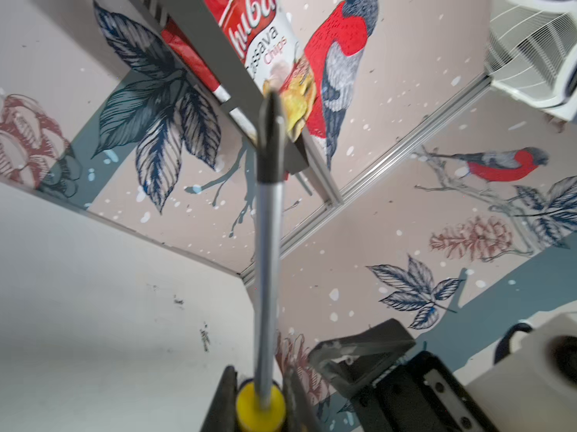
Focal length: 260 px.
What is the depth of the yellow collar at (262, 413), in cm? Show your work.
Physical size ~ 1.3 cm
Endpoints: (236, 416), (286, 412)
Apparent size = sqrt((286 - 236)**2 + (416 - 412)**2) = 50 px
Depth = focal length * physical size / apparent size = 260 * 1.3 / 50 = 6.8 cm
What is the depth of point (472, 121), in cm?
74.6
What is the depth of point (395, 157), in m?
0.826
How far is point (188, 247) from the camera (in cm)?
74.6
